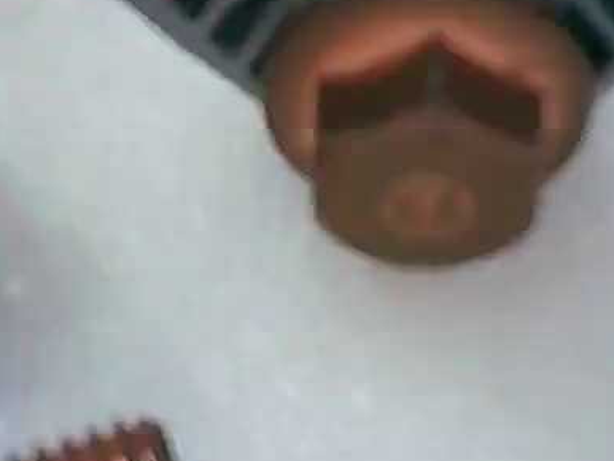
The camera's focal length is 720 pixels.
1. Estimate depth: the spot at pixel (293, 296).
13.4 cm.
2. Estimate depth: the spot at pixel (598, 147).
13.3 cm.
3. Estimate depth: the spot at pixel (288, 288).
13.4 cm.
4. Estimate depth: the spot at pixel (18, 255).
12.2 cm.
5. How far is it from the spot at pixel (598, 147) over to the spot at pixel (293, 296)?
6.0 cm.
